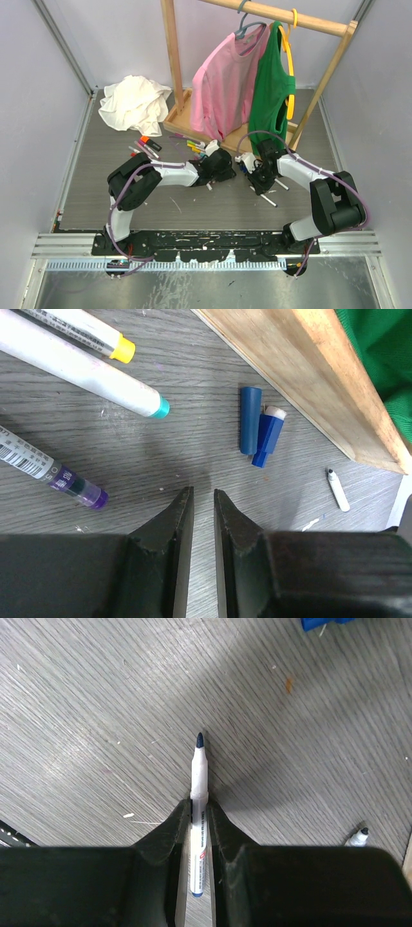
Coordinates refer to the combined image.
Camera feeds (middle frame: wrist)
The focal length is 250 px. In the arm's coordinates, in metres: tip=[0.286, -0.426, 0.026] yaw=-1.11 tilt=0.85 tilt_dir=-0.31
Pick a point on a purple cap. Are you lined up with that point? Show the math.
Purple cap: at (97, 497)
Spot straight below the gripper: (195, 489)
Error right in the image ≈ -0.058 m
Error up in the image ≈ 0.014 m, ignoring height (the point only appears below the landing spot because of the viewpoint)
Image right, in the arm's axes = (cos(yaw), sin(yaw)) = (cos(-1.11), sin(-1.11)) = (0.445, -0.896)
Image up, in the arm's axes = (-sin(yaw), cos(yaw)) = (0.896, 0.445)
Move = error right × image right + error up × image up = -0.058 × (0.445, -0.896) + 0.014 × (0.896, 0.445) = (-0.013, 0.058) m
Target = tip + move = (0.286, -0.426) + (-0.013, 0.058) = (0.273, -0.368) m
Length of the move = √((-0.013)² + 0.058²) = 0.059 m
Lined up (within 0.02 m)? 0.059 ≥ 0.02, so no
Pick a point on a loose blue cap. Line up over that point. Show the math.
Loose blue cap: at (250, 419)
Spot straight below the gripper: (195, 489)
Error right in the image ≈ 0.032 m
Error up in the image ≈ 0.041 m
Image right, in the arm's axes = (cos(yaw), sin(yaw)) = (cos(-1.11), sin(-1.11)) = (0.445, -0.896)
Image up, in the arm's axes = (-sin(yaw), cos(yaw)) = (0.896, 0.445)
Move = error right × image right + error up × image up = 0.032 × (0.445, -0.896) + 0.041 × (0.896, 0.445) = (0.051, -0.010) m
Target = tip + move = (0.286, -0.426) + (0.051, -0.010) = (0.337, -0.436) m
Length of the move = √(0.051² + (-0.010)²) = 0.052 m
Already lined up (within 0.02 m)? 0.052 ≥ 0.02, so no
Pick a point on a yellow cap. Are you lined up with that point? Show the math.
Yellow cap: at (122, 350)
Spot straight below the gripper: (195, 489)
Error right in the image ≈ -0.043 m
Error up in the image ≈ 0.074 m
Image right, in the arm's axes = (cos(yaw), sin(yaw)) = (cos(-1.11), sin(-1.11)) = (0.445, -0.896)
Image up, in the arm's axes = (-sin(yaw), cos(yaw)) = (0.896, 0.445)
Move = error right × image right + error up × image up = -0.043 × (0.445, -0.896) + 0.074 × (0.896, 0.445) = (0.047, 0.071) m
Target = tip + move = (0.286, -0.426) + (0.047, 0.071) = (0.333, -0.355) m
Length of the move = √(0.047² + 0.071²) = 0.085 m
Lined up (within 0.02 m)? 0.085 ≥ 0.02, so no
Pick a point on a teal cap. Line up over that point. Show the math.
Teal cap: at (161, 408)
Spot straight below the gripper: (195, 489)
Error right in the image ≈ -0.027 m
Error up in the image ≈ 0.050 m
Image right, in the arm's axes = (cos(yaw), sin(yaw)) = (cos(-1.11), sin(-1.11)) = (0.445, -0.896)
Image up, in the arm's axes = (-sin(yaw), cos(yaw)) = (0.896, 0.445)
Move = error right × image right + error up × image up = -0.027 × (0.445, -0.896) + 0.050 × (0.896, 0.445) = (0.033, 0.046) m
Target = tip + move = (0.286, -0.426) + (0.033, 0.046) = (0.319, -0.380) m
Length of the move = √(0.033² + 0.046²) = 0.057 m
Already lined up (within 0.02 m)? 0.057 ≥ 0.02, so no
